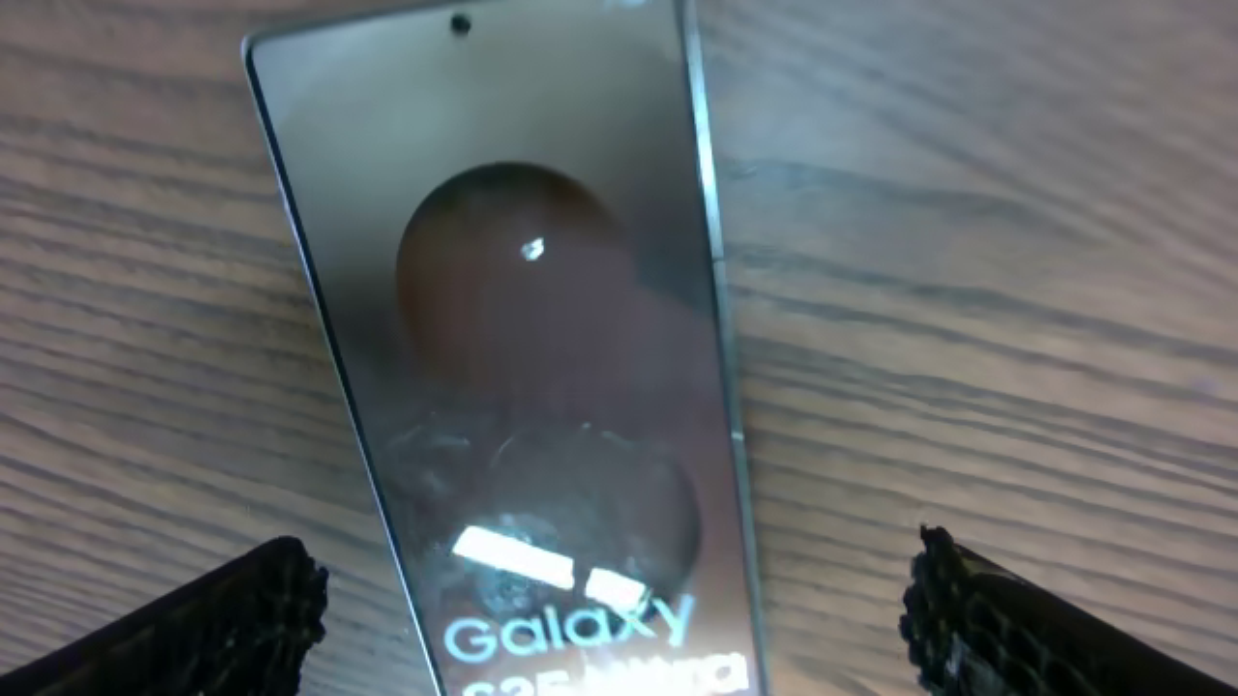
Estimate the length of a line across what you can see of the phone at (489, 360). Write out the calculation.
True size ≈ 7.8 cm
Endpoints: (342, 378), (728, 333)
Apparent size = sqrt((728 - 342)^2 + (378 - 333)^2) = 389 px
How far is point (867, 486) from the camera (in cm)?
14.7
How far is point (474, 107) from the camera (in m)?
0.111
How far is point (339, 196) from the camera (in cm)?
11.5
